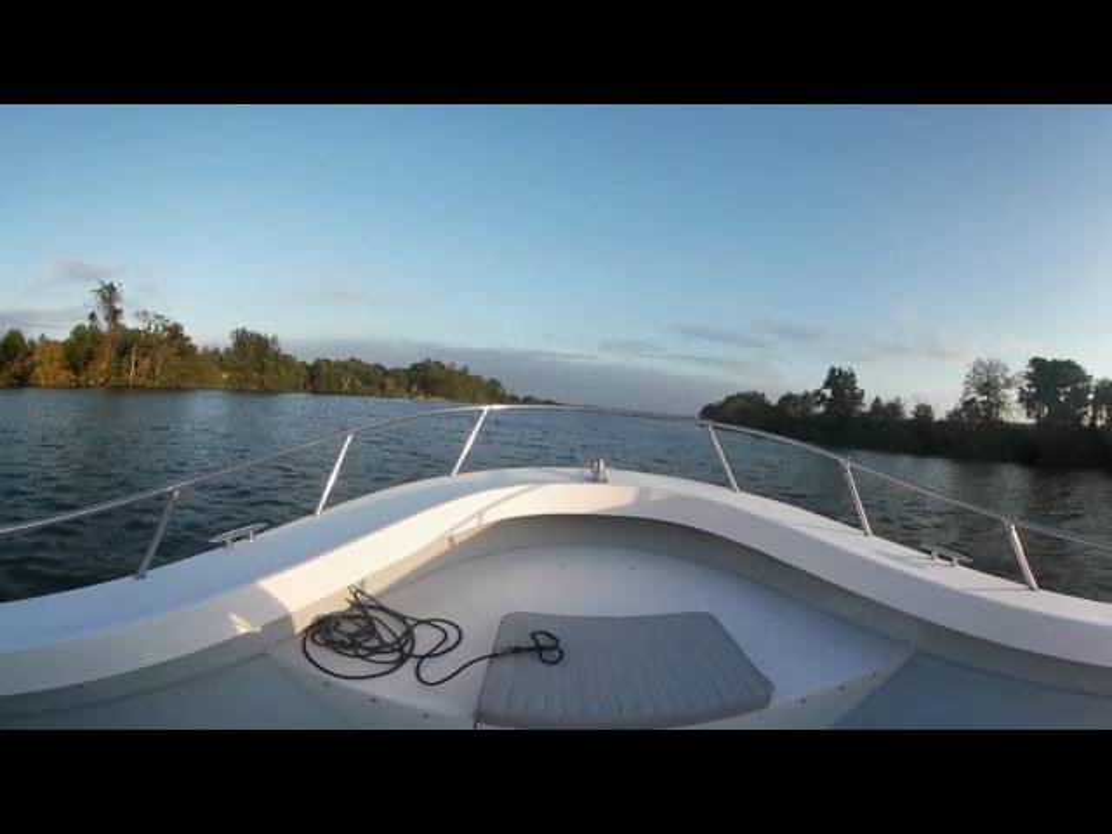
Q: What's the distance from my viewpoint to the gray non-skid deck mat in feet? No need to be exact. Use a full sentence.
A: In camera coordinates, the gray non-skid deck mat has a depth of 5 ft.
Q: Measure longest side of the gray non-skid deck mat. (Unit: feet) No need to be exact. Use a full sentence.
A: The span of the gray non-skid deck mat along its longest direction is 2 ft.
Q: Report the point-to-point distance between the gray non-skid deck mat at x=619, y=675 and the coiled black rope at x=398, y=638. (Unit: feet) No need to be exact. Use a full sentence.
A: The gray non-skid deck mat at x=619, y=675 and the coiled black rope at x=398, y=638 sit about 2 ft from each other.
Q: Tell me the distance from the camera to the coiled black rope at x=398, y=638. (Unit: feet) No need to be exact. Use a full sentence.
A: Seen from the camera, the coiled black rope at x=398, y=638 lies at a depth of 5 ft.
